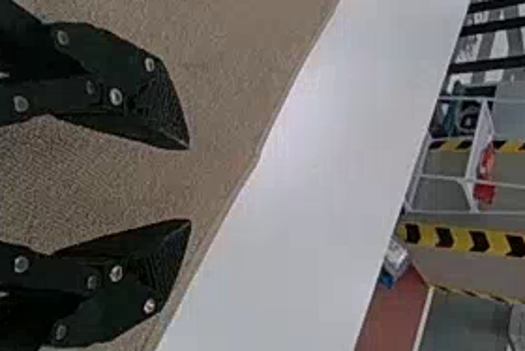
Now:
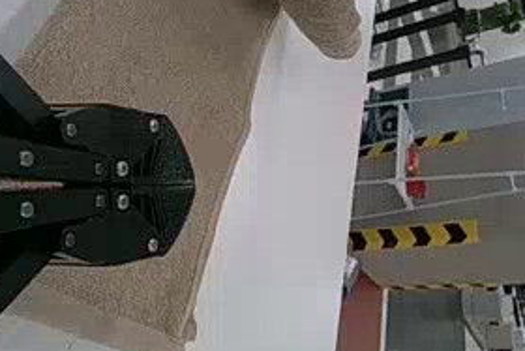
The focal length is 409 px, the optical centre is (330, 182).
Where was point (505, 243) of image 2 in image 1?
out of view
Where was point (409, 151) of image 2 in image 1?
[485, 152]
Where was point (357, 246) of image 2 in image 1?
[410, 239]
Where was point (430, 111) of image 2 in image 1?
[515, 115]
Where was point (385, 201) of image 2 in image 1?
[449, 199]
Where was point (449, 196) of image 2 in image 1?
[518, 206]
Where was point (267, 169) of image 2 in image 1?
[325, 139]
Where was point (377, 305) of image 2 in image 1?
[420, 302]
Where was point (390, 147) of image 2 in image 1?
[466, 144]
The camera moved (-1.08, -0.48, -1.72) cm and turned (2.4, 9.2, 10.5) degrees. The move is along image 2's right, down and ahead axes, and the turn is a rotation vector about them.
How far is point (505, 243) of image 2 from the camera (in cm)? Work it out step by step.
Same point in image 1: out of view, so can't triangulate
Depth ≈ 217.5 cm
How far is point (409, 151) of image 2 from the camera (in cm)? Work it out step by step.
Same point in image 1: (485, 152)
Lens distortion: small
With the camera's turn undone = (485, 152) rotated by (-2.4, -9.2, -10.5) degrees = (408, 149)
Disparity in y = 149 − 151 = -2 px, too small to triangulate
Depth ≈ 228.2 cm
